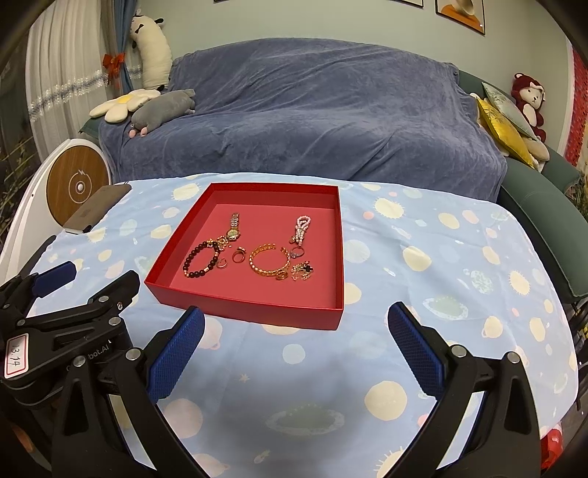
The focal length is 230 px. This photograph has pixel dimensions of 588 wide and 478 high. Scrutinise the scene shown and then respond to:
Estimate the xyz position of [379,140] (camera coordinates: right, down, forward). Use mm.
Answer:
(349, -404, 822)

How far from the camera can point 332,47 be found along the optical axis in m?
1.03

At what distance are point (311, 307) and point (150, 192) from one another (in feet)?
1.66

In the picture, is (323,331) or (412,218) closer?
(323,331)

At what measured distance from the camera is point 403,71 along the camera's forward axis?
1.01 m

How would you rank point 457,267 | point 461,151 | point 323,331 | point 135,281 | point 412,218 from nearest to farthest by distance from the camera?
1. point 135,281
2. point 323,331
3. point 457,267
4. point 412,218
5. point 461,151

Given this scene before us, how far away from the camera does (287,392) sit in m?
0.19

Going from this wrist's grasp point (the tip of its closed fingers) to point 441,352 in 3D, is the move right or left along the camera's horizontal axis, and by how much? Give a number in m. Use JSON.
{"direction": "right", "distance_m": 0.053}

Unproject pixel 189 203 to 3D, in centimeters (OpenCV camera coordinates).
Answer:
(-22.5, -7.5, 44.4)

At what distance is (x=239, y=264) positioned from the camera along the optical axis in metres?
0.32

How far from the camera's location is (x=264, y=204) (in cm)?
42.7

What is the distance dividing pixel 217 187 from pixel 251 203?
0.08 meters

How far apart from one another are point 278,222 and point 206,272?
15.1 centimetres

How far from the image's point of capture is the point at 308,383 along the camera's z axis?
0.654 ft

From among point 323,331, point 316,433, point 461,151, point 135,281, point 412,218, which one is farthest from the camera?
point 461,151

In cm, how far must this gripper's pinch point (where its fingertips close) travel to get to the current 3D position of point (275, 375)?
13.4

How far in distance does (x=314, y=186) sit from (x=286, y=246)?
0.12m

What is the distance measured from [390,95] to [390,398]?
1.38 m

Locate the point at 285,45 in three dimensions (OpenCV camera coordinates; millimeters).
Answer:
(-56, -1264, 1075)

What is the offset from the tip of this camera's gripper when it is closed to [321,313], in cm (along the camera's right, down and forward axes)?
(2.7, 4.0, 9.1)

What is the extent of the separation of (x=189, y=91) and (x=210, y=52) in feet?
1.28

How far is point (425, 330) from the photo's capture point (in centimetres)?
7.8

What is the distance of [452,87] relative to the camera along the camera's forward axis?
97.1cm

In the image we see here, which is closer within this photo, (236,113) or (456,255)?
(456,255)

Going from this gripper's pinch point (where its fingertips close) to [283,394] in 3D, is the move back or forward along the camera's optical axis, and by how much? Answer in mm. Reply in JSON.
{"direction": "forward", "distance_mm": 61}

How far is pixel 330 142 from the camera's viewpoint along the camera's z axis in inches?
33.07
